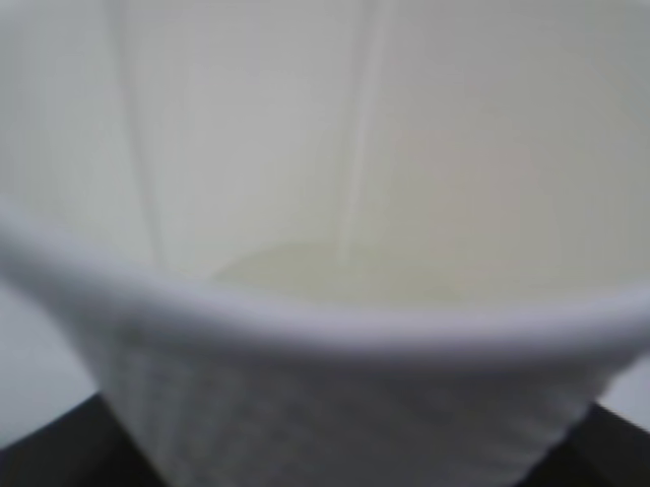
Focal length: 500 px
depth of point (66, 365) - 21.7 centimetres
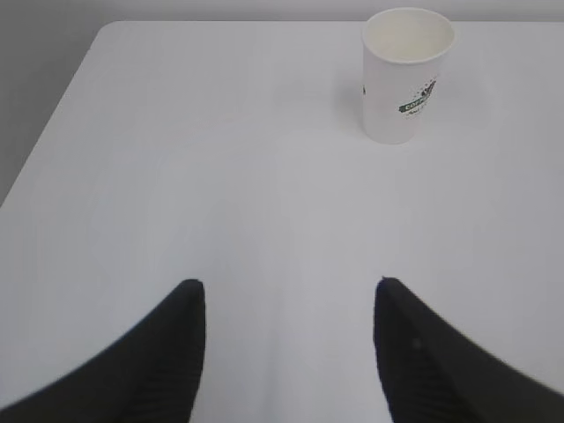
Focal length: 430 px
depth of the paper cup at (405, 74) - 38.5 centimetres
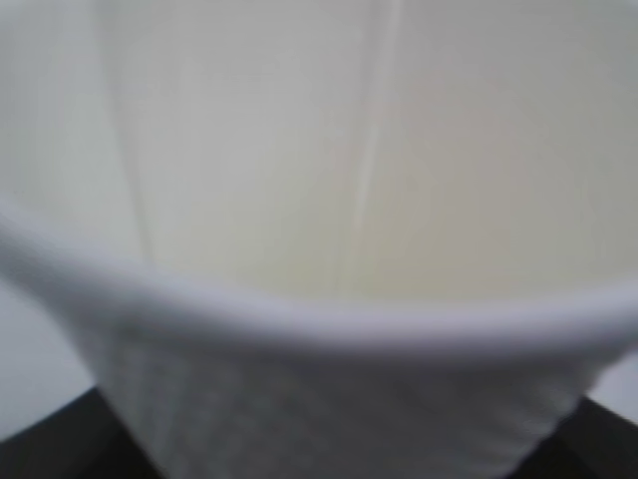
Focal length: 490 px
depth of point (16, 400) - 19.9 centimetres
